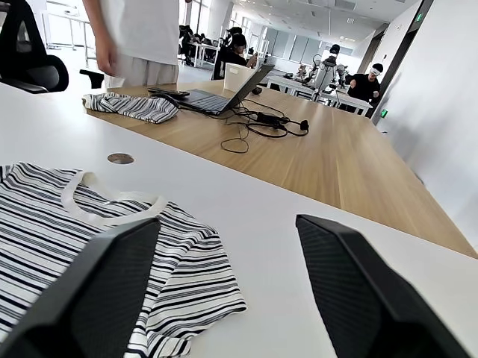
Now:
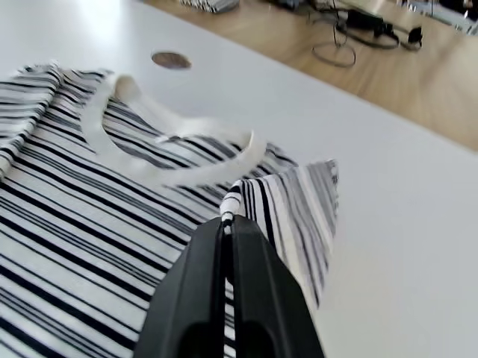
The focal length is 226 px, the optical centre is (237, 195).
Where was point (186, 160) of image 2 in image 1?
[119, 213]
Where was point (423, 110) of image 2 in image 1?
[290, 174]
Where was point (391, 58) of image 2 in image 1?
[280, 143]
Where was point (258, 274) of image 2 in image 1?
on the gripper
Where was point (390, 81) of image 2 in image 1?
[273, 159]
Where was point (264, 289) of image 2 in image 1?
on the gripper
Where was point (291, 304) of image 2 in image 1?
on the gripper
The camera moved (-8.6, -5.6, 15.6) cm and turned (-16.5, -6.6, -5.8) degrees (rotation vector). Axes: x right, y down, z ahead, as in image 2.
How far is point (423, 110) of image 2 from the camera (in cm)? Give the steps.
Same point in image 1: (290, 174)
Lens distortion: small
Corrected for the turn = (290, 174) rotated by (16.5, 6.6, 5.8) degrees = (329, 110)
Disparity in x = 329 - 423 = -94 px
Pixels from centre = 329 - 237 = 92 px
Depth = (focal length × move right - pixels from centre × move ahead) / disparity = (226 × (-8.6) - 92 × 15.6) / (-94) = (-1943.6 - 1435.2) / (-94) = -3378.8 / (-94) = 35.9 cm
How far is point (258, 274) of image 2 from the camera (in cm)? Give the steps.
Same point in image 1: it moves with the camera, so can't triangulate
Depth ≈ 6.4 cm
